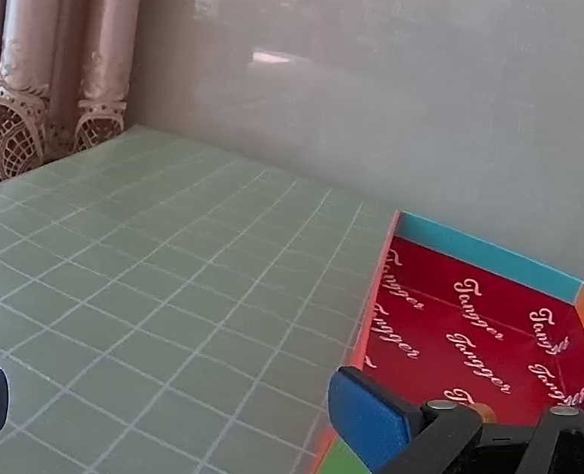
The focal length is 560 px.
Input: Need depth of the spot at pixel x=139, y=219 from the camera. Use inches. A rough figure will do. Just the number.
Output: 17
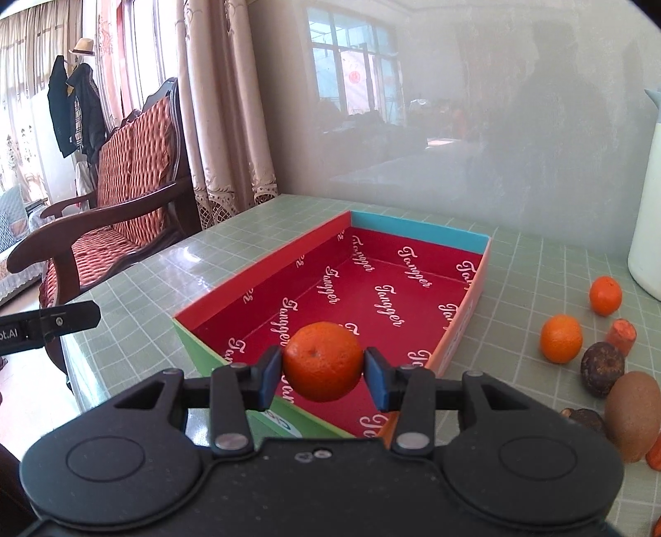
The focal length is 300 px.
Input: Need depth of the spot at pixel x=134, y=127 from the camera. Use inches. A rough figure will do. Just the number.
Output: 38
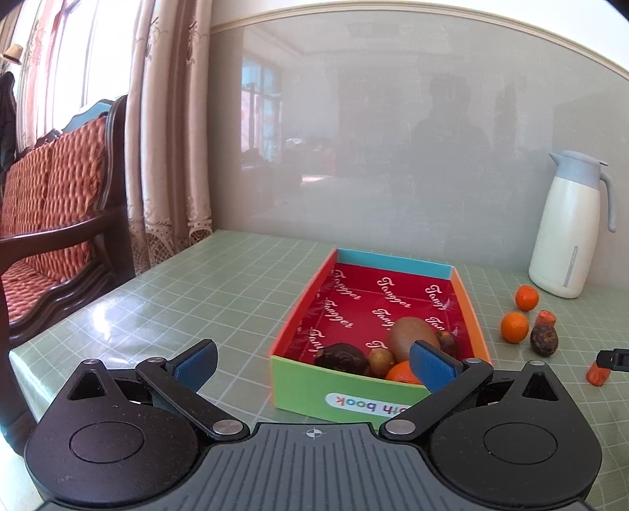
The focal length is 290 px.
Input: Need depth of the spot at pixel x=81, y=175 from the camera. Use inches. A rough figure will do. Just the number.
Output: 25
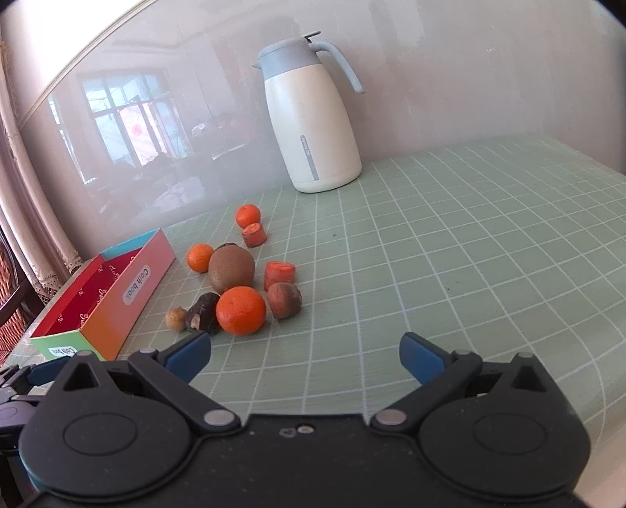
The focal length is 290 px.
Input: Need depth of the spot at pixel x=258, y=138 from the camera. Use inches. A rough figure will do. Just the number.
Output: 22
